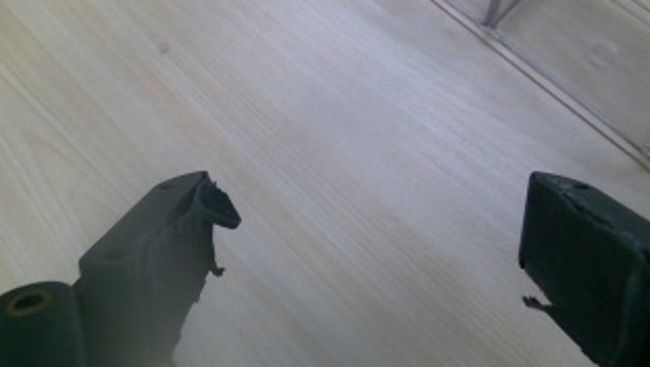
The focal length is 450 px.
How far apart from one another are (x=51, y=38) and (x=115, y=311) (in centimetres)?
22.1

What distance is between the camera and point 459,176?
180 mm

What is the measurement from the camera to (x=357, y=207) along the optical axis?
0.614 ft

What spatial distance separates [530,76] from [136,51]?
0.595ft

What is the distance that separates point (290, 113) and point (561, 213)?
0.439 ft

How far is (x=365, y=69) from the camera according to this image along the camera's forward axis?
0.195 meters

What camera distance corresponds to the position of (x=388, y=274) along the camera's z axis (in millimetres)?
181

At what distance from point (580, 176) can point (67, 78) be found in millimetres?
240

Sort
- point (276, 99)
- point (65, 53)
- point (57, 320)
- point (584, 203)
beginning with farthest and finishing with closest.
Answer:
1. point (65, 53)
2. point (276, 99)
3. point (584, 203)
4. point (57, 320)

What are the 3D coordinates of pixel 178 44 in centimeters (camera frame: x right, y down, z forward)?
(-7.1, -6.7, 21.7)

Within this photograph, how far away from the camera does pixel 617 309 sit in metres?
0.071

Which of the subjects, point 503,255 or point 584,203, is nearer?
point 584,203

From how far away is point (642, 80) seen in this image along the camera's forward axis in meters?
0.171

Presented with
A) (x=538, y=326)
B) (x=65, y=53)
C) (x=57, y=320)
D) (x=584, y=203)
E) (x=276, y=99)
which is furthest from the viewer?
(x=65, y=53)

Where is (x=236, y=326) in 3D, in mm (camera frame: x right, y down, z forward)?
(-37, 60, 190)

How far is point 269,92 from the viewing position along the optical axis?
0.203m

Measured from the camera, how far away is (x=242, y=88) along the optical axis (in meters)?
0.206

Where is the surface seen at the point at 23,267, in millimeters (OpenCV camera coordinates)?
(-143, 40, 215)

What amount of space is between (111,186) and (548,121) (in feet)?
0.635

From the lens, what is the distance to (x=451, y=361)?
0.171 metres

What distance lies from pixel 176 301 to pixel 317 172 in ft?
0.387

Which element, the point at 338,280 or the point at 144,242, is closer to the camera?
the point at 144,242

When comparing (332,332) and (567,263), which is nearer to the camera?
(567,263)
